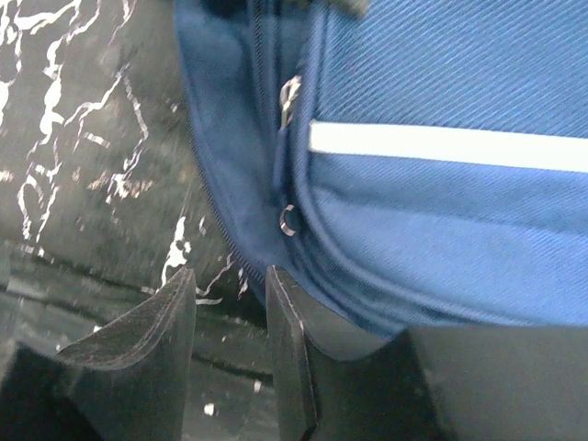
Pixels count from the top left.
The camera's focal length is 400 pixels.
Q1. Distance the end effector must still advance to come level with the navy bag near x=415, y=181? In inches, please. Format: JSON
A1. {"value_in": 0.5}

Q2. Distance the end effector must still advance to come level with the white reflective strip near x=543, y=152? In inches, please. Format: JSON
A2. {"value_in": 0.5}

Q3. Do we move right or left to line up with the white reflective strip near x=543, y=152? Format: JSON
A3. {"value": "right"}

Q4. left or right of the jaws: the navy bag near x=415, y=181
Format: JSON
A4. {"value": "right"}

